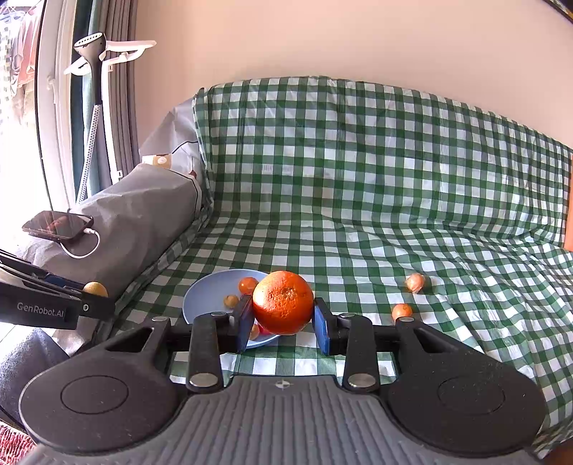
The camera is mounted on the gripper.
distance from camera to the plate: 467 mm.
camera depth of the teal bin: Can't see any teal bin.
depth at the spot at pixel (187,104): 764 mm.
